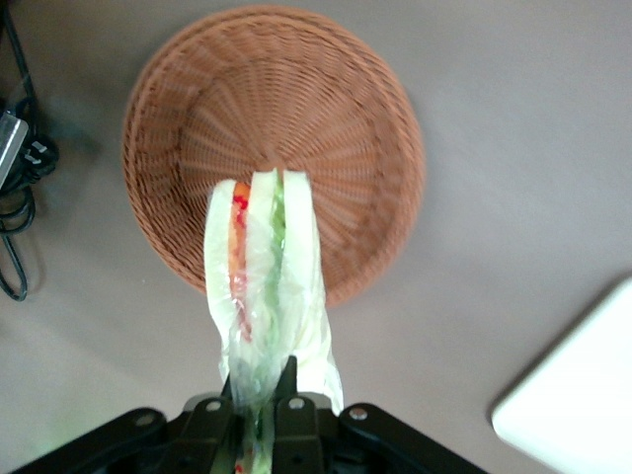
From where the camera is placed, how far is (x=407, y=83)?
1.224 ft

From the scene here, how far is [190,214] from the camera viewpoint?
0.430 metres

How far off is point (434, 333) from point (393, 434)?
0.387m

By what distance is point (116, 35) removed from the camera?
390mm

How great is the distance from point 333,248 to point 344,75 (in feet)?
0.572

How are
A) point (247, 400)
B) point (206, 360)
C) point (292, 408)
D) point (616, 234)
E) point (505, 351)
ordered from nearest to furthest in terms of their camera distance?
point (292, 408)
point (247, 400)
point (616, 234)
point (505, 351)
point (206, 360)

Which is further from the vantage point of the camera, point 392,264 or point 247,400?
point 392,264

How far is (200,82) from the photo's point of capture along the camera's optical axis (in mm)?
377

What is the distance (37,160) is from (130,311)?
21.0 cm

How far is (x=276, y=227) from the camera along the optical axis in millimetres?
186

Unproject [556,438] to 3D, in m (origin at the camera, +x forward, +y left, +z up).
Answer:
(0.490, -0.306, -0.253)

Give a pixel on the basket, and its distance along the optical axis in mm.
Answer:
(326,129), 381 mm

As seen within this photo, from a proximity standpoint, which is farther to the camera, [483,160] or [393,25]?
[483,160]

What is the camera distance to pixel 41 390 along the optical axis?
0.570 metres

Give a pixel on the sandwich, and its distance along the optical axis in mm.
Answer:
(265, 286), 164 mm

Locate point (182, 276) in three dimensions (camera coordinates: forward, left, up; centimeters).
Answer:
(41.4, 14.8, -3.8)

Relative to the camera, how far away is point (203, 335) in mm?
503

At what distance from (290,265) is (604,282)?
40.9cm

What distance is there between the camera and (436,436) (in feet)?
1.689
